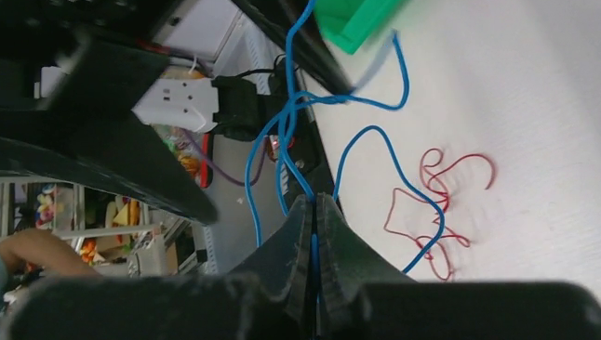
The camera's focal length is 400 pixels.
Q1. Compare the spot at pixel column 232, row 50 with the spot at pixel column 170, row 187: which one is closer to the camera? Format: JSON
A1. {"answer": "spot at pixel column 170, row 187"}

Q2. whether the spot at pixel column 284, row 201 is farther from the viewer than the spot at pixel column 135, row 180
Format: JSON
A2. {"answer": true}

Q3. Quick sanity check: the spot at pixel column 232, row 170 more than 200 cm out from the camera? Format: JSON
A3. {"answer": false}

Q4. Between the spot at pixel column 232, row 170 and the spot at pixel column 525, row 220, what's the distance? [centimeters] Format: JSON
A4. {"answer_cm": 60.4}

Q5. Is the spot at pixel column 386, row 196 less than 70 cm from the camera? Format: JSON
A5. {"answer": true}

